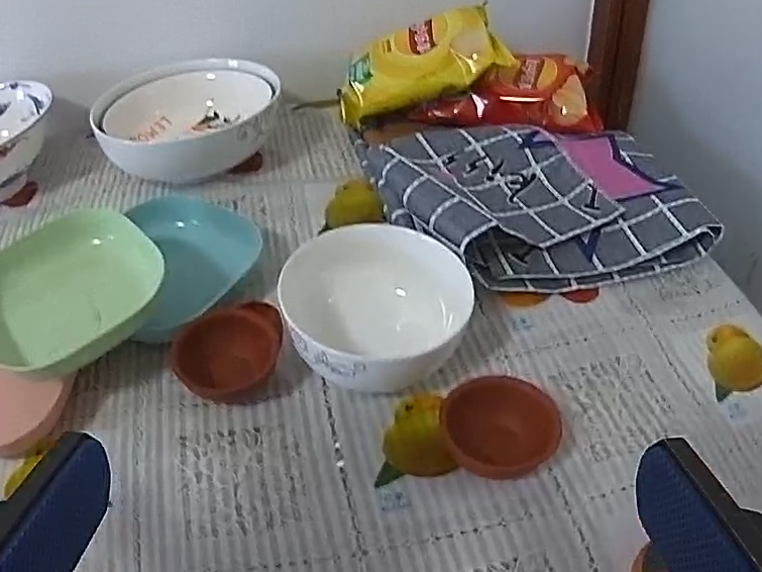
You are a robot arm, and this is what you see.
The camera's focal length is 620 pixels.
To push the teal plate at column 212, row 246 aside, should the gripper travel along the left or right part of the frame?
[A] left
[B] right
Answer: A
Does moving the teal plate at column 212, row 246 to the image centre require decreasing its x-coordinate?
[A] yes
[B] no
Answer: B
